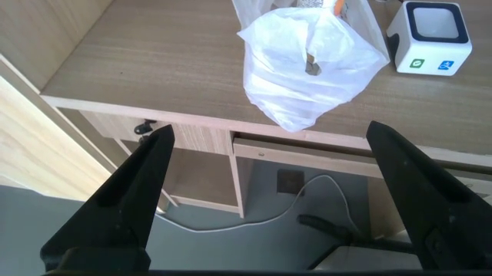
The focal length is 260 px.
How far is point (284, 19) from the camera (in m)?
0.261
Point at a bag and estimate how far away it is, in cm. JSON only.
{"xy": [313, 64], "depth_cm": 28.3}
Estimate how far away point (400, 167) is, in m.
0.101
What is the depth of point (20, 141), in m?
0.544
